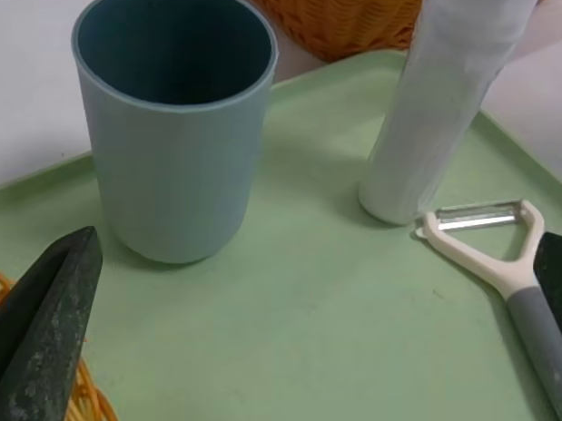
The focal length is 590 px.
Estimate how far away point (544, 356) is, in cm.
26.0
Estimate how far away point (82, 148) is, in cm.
31.6
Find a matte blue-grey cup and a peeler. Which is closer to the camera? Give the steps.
Matte blue-grey cup: at (172, 41), depth ≈ 24.0 cm
Peeler: at (507, 274), depth ≈ 28.8 cm
Comparison: 24.0 < 28.8
Answer: matte blue-grey cup
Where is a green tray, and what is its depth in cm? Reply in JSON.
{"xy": [313, 374], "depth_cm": 25.8}
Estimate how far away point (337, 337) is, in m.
0.269
